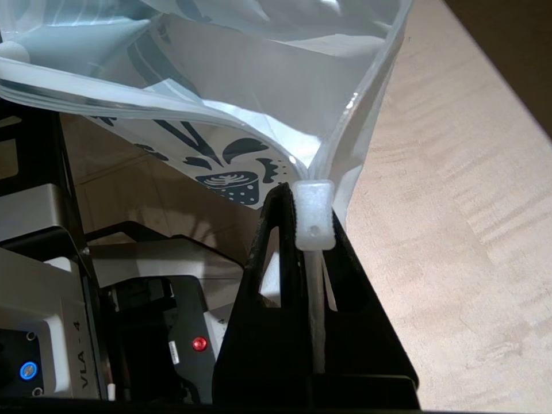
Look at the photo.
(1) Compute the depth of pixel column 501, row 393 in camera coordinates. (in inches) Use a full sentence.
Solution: From where the picture was taken, pixel column 501, row 393 is about 7.8 in away.
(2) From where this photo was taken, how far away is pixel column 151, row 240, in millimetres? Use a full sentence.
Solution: Looking through the camera, pixel column 151, row 240 is about 792 mm away.
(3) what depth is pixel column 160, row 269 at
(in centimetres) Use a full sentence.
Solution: From where the picture was taken, pixel column 160, row 269 is about 75.0 cm away.
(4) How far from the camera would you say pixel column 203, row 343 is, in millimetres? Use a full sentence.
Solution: Relative to the camera, pixel column 203, row 343 sits at a depth of 695 mm.
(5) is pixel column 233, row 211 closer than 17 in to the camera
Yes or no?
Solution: no
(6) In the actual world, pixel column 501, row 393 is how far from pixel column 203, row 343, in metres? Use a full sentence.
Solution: The straight-line distance between pixel column 501, row 393 and pixel column 203, row 343 is 0.581 m.
